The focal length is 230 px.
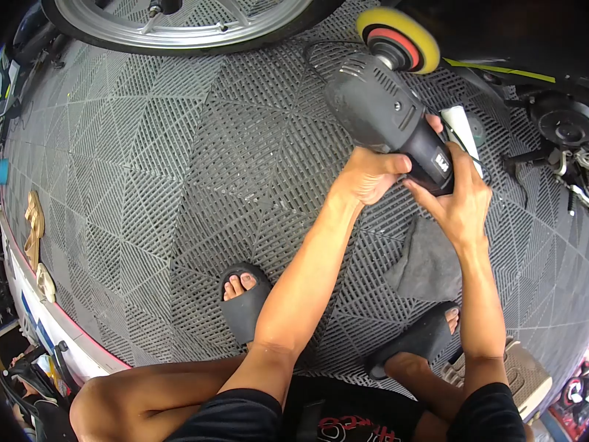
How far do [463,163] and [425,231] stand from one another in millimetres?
250

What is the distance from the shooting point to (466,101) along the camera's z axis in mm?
392

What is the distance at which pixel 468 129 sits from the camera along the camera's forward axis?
35.5 centimetres

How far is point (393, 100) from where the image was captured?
0.527 feet

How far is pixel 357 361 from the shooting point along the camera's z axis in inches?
19.74

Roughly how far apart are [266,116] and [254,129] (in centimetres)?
3.8

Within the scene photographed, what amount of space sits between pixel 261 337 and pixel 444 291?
1.411ft

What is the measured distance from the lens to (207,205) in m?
0.472

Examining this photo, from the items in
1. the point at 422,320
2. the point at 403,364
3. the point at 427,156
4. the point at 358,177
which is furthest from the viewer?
the point at 422,320

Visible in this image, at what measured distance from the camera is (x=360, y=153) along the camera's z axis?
0.245 metres

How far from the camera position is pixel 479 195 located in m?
0.199

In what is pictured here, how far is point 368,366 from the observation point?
18.93 inches

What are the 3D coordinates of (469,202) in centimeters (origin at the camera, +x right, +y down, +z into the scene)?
(19.6, -2.1, 20.0)

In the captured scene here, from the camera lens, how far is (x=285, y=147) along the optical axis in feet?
1.467

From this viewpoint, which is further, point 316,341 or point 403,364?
point 316,341

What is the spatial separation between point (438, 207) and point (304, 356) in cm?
48.5

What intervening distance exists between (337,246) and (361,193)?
0.074 metres

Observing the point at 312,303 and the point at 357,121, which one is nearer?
the point at 357,121

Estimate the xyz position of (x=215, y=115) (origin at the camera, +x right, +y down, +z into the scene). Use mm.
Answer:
(-176, -232, 444)

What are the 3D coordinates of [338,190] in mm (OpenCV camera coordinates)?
(55, -39, 279)

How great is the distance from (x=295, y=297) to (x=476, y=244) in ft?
0.814

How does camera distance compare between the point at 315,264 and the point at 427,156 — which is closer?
the point at 427,156

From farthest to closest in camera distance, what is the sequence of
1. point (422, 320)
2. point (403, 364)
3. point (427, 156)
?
point (422, 320) > point (403, 364) > point (427, 156)
